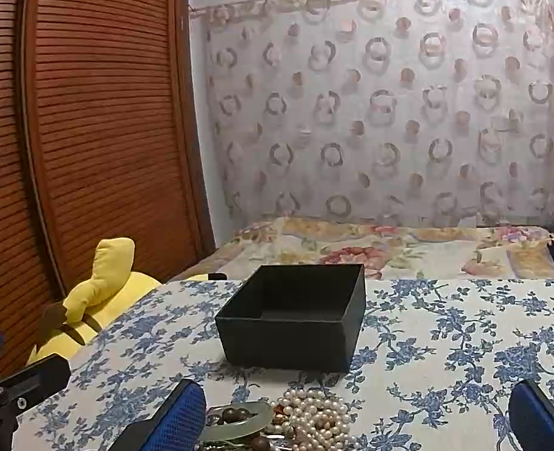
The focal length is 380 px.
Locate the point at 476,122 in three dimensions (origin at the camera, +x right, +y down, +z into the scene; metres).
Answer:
(1.104, -0.632, 1.879)

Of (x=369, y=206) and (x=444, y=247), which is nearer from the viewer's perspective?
(x=444, y=247)

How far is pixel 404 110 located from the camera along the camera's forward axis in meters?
2.026

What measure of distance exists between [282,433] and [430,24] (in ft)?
7.298

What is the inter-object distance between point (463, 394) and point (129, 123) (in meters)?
1.251

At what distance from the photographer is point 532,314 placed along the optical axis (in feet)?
1.113

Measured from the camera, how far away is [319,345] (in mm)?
319

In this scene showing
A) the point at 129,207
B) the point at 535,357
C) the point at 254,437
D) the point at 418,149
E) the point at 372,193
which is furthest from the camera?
the point at 372,193

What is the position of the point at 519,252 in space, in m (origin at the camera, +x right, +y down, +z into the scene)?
(0.842, 0.075, 1.116)

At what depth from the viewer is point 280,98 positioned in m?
2.255

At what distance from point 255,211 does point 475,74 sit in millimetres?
1630

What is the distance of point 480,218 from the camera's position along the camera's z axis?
2.012m

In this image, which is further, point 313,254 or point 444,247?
point 313,254

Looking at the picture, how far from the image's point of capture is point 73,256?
958mm

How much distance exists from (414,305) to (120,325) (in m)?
0.404

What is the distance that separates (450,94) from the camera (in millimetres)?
1899

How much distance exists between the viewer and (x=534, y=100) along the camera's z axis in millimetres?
1684

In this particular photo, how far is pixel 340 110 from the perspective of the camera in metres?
2.155

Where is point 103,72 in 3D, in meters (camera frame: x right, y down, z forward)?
(-0.579, -0.500, 1.050)

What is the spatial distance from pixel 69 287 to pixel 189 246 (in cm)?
63.8

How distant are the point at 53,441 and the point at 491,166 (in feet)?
7.400

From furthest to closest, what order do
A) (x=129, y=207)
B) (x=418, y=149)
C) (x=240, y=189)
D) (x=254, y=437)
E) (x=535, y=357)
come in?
(x=240, y=189)
(x=418, y=149)
(x=129, y=207)
(x=535, y=357)
(x=254, y=437)
